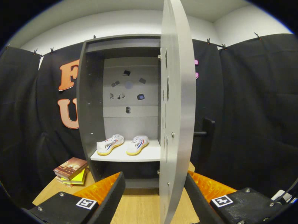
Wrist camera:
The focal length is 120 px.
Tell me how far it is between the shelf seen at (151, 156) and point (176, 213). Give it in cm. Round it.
37 cm

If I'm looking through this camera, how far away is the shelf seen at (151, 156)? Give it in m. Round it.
0.51 m

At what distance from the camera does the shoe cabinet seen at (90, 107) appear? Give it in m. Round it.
0.55 m

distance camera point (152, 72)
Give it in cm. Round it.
73 cm

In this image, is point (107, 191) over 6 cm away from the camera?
yes

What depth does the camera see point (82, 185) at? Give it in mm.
583 mm

